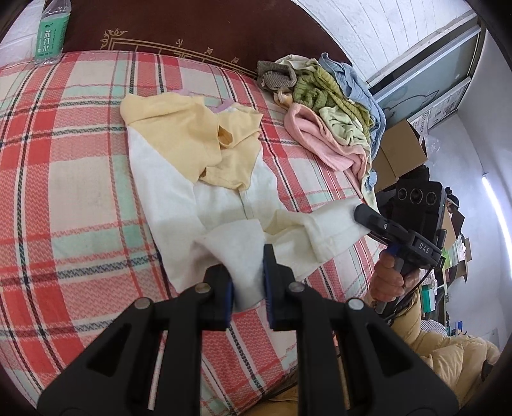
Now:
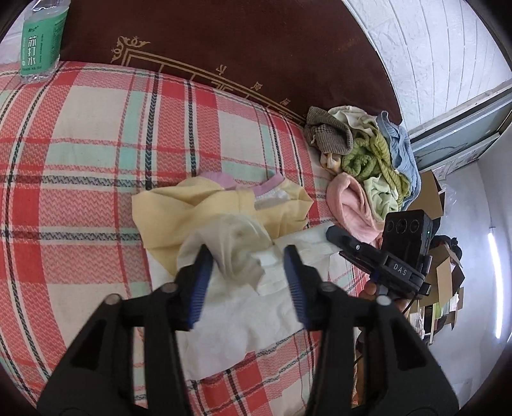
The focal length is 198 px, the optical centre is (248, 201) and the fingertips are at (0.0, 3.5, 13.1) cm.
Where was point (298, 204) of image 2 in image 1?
[249, 117]
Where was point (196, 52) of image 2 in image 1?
[160, 32]
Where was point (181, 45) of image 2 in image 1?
[149, 29]
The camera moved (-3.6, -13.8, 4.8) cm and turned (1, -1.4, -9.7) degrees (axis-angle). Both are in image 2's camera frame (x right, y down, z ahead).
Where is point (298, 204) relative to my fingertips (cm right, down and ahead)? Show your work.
Match in image 1: (249, 117)
Lens distortion: too large to triangulate
Estimated depth: about 26.4 cm
Right of the camera = (x - centre x) * depth / focal length = (298 - 248) * 26.4 / 198 = 6.7 cm
Down from the camera = (y - centre y) * depth / focal length = (204 - 201) * 26.4 / 198 = 0.4 cm
From the fingertips = (right, down, depth) - fingertips = (6.7, 0.4, 26.4) - (0.0, 3.5, 13.1) = (6.7, -3.1, 13.3) cm
Between the fingers? no
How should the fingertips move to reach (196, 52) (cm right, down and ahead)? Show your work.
Match in image 1: (160, 32)
Lens distortion: too large to triangulate
Estimated depth: about 20.3 cm
Right of the camera: about -7.0 cm
Down from the camera: about -20.2 cm
From the fingertips = (right, down, depth) - fingertips = (-7.0, -20.2, 20.3) - (0.0, 3.5, 13.1) = (-7.0, -23.7, 7.2) cm
Between the fingers? no
